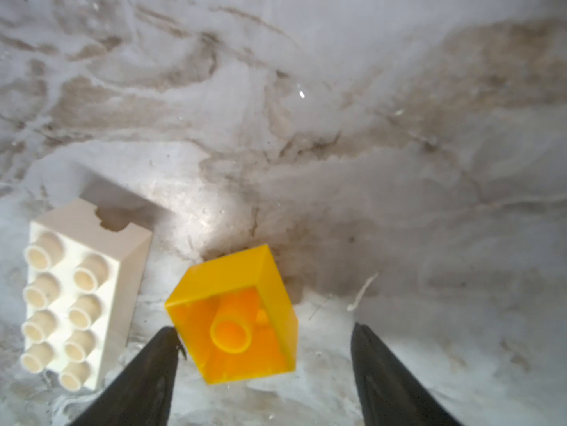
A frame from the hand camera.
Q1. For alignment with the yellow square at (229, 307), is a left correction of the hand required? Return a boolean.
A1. True

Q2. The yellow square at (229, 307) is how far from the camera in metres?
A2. Approximately 0.081 m.

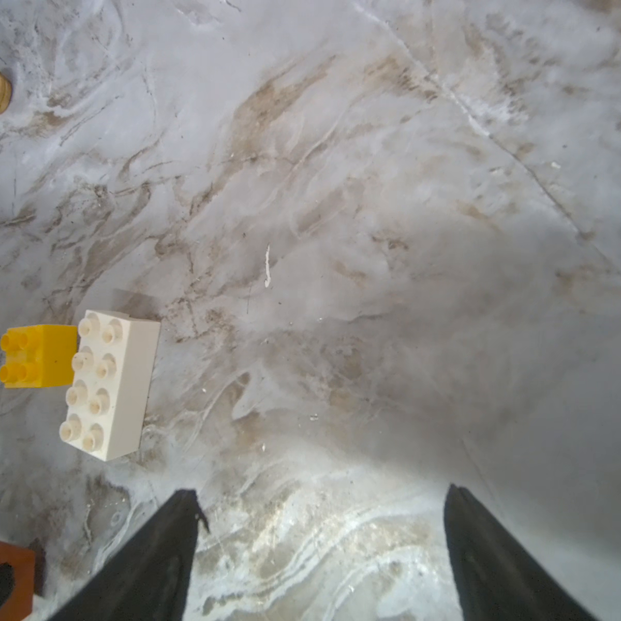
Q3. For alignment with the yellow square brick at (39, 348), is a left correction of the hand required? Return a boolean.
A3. True

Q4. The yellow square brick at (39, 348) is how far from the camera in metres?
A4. Approximately 0.188 m.

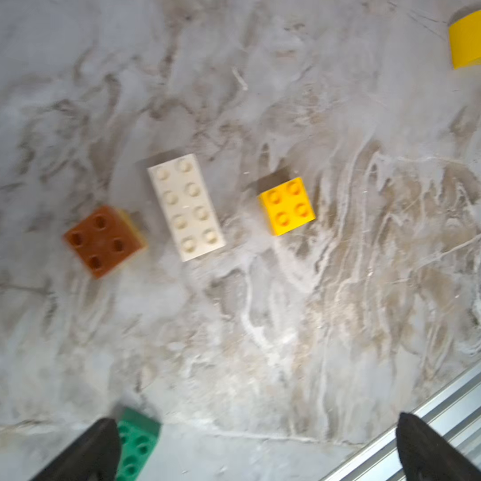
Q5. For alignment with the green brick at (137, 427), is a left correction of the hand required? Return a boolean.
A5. True

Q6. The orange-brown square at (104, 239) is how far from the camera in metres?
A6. Approximately 0.181 m.

